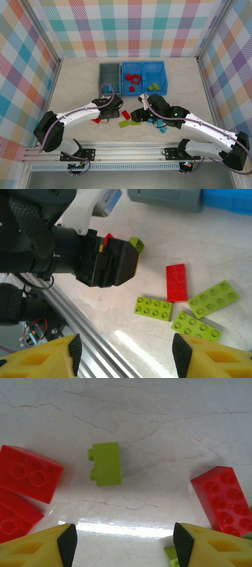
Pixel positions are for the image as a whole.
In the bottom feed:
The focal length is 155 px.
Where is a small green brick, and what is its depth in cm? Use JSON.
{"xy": [105, 464], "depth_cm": 11.3}
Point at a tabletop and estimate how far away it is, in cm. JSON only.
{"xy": [165, 425], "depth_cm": 14.4}
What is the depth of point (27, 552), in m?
0.069
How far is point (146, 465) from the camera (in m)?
0.147
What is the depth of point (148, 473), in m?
0.148
